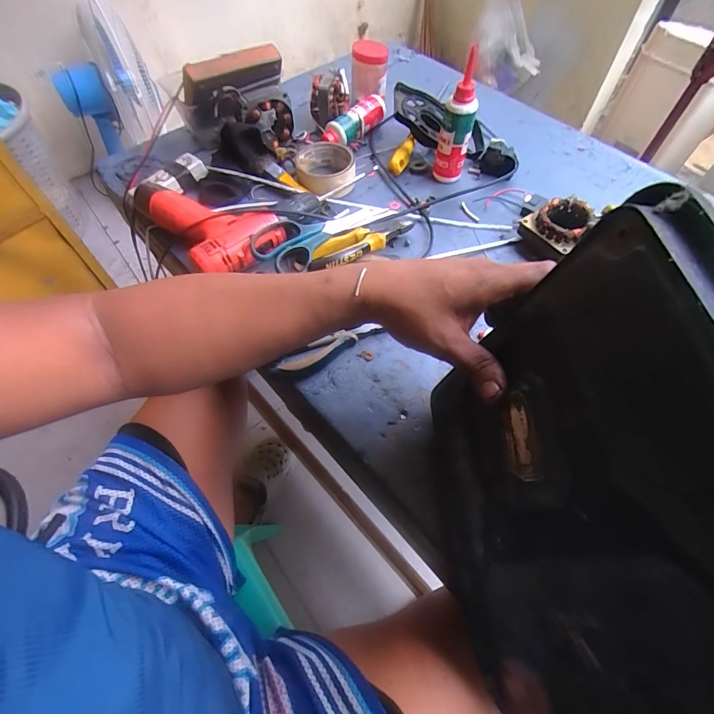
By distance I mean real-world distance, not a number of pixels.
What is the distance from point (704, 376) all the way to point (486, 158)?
539mm

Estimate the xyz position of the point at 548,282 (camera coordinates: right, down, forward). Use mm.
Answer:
(114, -44, 236)

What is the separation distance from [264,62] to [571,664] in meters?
0.782

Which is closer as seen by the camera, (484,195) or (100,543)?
(100,543)

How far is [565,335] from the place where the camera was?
0.732ft

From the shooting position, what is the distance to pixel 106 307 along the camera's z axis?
318mm

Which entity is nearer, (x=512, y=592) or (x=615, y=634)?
(x=615, y=634)

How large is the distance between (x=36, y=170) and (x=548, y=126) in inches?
61.11

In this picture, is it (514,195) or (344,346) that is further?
(514,195)

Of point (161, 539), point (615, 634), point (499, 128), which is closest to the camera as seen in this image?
point (615, 634)

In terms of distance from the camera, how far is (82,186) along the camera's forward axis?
1690 millimetres

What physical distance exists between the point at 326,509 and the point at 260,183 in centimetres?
78.6

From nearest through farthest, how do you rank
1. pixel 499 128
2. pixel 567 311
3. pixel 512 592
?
pixel 567 311
pixel 512 592
pixel 499 128

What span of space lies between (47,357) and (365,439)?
26.7 cm

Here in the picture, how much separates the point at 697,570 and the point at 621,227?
5.86 inches

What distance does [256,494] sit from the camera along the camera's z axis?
35.33 inches

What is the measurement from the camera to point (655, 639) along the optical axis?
0.545 feet

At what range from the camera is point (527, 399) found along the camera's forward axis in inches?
9.83

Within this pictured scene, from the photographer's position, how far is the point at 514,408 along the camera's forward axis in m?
0.260

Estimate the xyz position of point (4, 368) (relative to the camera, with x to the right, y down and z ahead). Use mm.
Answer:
(-230, 8, 259)

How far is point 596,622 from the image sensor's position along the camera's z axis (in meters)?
0.193

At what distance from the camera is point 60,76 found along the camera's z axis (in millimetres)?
1434

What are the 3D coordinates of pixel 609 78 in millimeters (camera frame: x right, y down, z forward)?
(1001, -1104, 1572)
